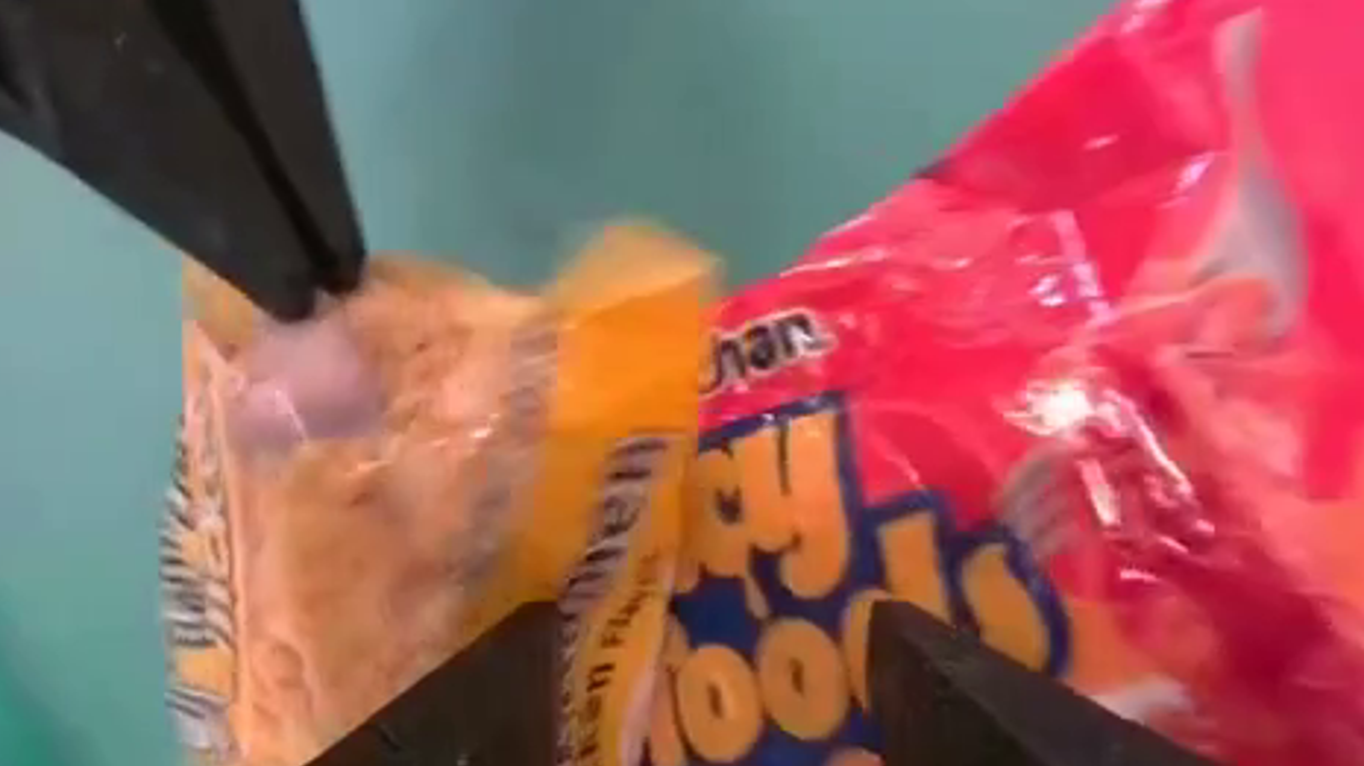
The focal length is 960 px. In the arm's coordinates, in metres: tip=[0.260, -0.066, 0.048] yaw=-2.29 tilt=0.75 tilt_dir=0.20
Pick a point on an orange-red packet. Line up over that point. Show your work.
Orange-red packet: at (1122, 471)
Going straight down, the gripper lands at: (794, 653)
Error right in the image ≈ 0.036 m
Error up in the image ≈ 0.021 m
Image right, in the arm's axes = (cos(yaw), sin(yaw)) = (cos(-2.29), sin(-2.29)) = (-0.659, -0.752)
Image up, in the arm's axes = (-sin(yaw), cos(yaw)) = (0.752, -0.659)
Move = error right × image right + error up × image up = 0.036 × (-0.659, -0.752) + 0.021 × (0.752, -0.659) = (-0.008, -0.041) m
Goal = tip + move = (0.260, -0.066) + (-0.008, -0.041) = (0.252, -0.107) m
Distance to move = √((-0.008)² + (-0.041)²) = 0.042 m
Already lined up (within 0.02 m)? 0.042 ≥ 0.02, so no
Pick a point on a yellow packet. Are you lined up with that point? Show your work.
Yellow packet: at (374, 526)
Going straight down, the gripper lands at: (794, 653)
Error right in the image ≈ -0.036 m
Error up in the image ≈ 0.015 m
Image right, in the arm's axes = (cos(yaw), sin(yaw)) = (cos(-2.29), sin(-2.29)) = (-0.659, -0.752)
Image up, in the arm's axes = (-sin(yaw), cos(yaw)) = (0.752, -0.659)
Move = error right × image right + error up × image up = -0.036 × (-0.659, -0.752) + 0.015 × (0.752, -0.659) = (0.035, 0.017) m
Goal = tip + move = (0.260, -0.066) + (0.035, 0.017) = (0.295, -0.049) m
Distance to move = √(0.035² + 0.017²) = 0.039 m
Lined up (within 0.02 m)? 0.039 ≥ 0.02, so no
